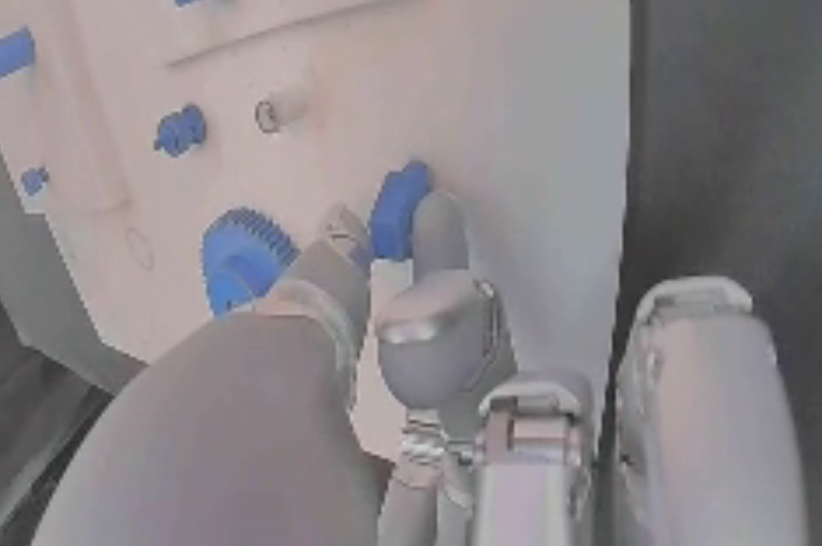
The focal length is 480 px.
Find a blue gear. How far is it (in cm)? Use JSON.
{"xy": [246, 253], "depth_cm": 18.5}
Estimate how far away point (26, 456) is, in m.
1.175
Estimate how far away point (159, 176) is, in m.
0.215
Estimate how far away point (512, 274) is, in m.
0.136
